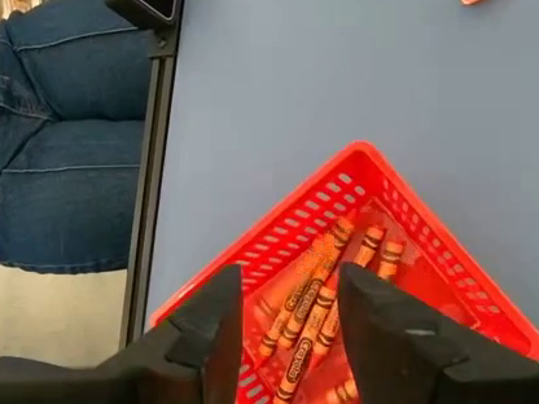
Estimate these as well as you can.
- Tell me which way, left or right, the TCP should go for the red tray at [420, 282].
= right
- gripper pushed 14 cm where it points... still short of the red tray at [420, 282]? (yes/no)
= no
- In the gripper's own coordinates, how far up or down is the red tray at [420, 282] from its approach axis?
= 5.7 cm down
